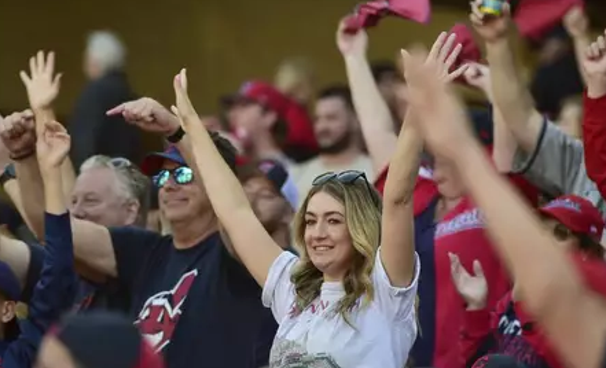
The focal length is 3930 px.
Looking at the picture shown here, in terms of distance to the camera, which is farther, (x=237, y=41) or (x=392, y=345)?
(x=237, y=41)

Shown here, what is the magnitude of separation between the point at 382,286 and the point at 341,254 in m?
0.22

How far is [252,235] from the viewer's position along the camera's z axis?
41.5 ft

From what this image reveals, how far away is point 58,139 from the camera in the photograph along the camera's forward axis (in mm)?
14093

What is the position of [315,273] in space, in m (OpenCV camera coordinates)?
(0.04, 0.28, 12.40)

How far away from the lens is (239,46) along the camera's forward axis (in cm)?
2959

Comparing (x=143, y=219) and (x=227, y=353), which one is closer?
(x=227, y=353)

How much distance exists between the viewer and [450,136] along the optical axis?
8.31m

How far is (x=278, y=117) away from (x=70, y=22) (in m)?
5.00

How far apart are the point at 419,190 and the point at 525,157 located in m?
0.98

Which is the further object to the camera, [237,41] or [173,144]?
[237,41]

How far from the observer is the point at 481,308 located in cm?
1494

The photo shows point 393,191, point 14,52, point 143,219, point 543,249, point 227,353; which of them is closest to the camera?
point 543,249

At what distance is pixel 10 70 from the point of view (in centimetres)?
2702

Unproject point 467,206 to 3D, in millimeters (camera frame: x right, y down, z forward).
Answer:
(661, 91, 15744)

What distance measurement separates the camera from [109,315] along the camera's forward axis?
8684 mm

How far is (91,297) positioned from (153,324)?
1.19 meters

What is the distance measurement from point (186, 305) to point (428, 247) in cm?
194

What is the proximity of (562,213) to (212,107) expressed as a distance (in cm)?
1488

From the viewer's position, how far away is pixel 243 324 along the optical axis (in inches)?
552

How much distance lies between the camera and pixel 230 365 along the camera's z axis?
13932mm

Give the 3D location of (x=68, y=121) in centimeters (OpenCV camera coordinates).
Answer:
(-162, -43, 2706)

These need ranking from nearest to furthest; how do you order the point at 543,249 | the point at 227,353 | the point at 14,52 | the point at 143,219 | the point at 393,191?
1. the point at 543,249
2. the point at 393,191
3. the point at 227,353
4. the point at 143,219
5. the point at 14,52
